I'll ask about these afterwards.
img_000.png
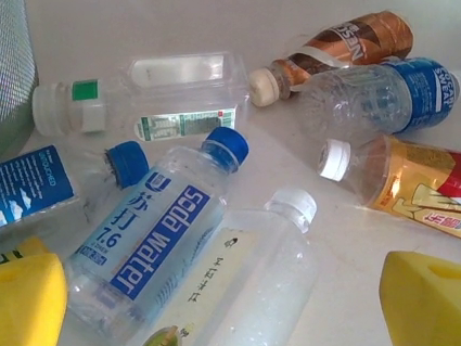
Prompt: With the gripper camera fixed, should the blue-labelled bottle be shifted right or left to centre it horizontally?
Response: right

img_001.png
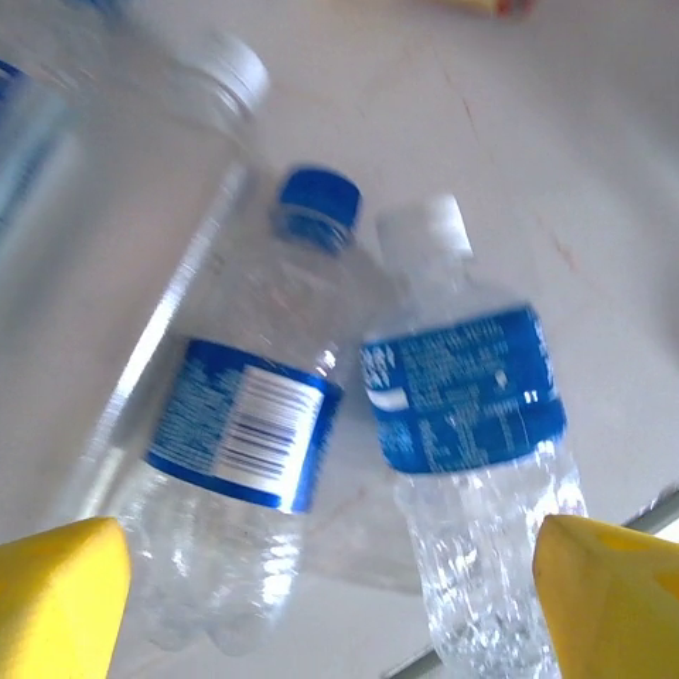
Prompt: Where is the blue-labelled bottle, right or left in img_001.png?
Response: right

